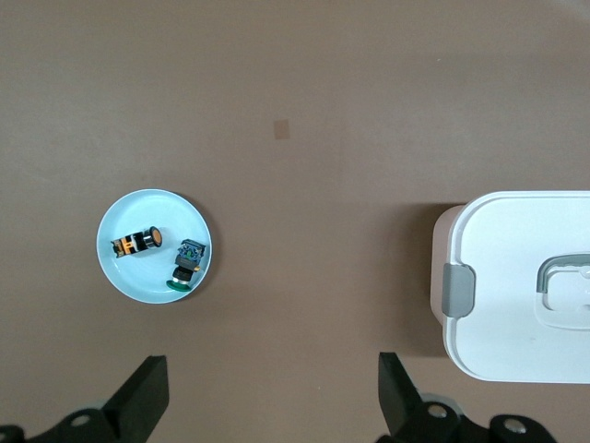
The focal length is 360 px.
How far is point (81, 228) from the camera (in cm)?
58.8
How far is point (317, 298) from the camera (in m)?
0.59
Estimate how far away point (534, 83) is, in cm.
55.1
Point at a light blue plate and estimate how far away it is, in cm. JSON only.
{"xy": [140, 274], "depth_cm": 59.1}
